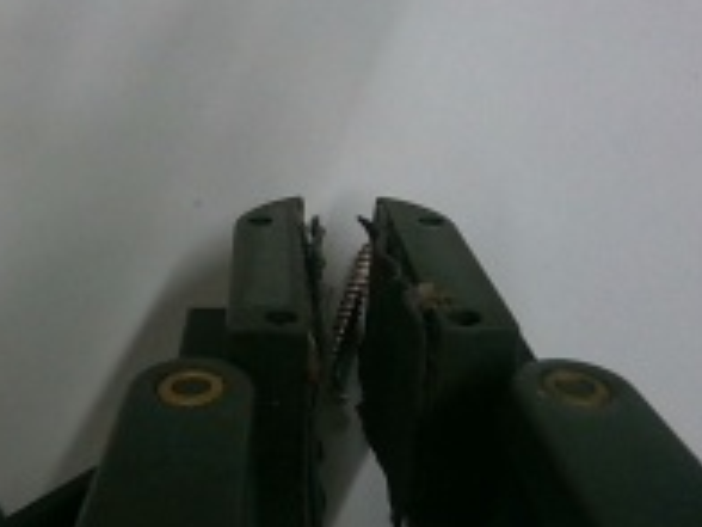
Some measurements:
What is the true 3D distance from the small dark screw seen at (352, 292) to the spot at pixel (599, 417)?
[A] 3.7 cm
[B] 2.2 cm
[A] 3.7 cm
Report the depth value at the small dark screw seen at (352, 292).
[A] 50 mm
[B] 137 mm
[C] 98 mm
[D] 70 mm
[C] 98 mm
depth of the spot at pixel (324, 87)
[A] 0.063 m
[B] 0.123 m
[B] 0.123 m
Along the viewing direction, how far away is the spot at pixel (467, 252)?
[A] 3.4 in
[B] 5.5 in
[A] 3.4 in
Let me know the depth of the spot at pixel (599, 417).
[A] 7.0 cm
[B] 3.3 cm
[A] 7.0 cm
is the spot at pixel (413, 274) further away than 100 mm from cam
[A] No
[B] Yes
[A] No
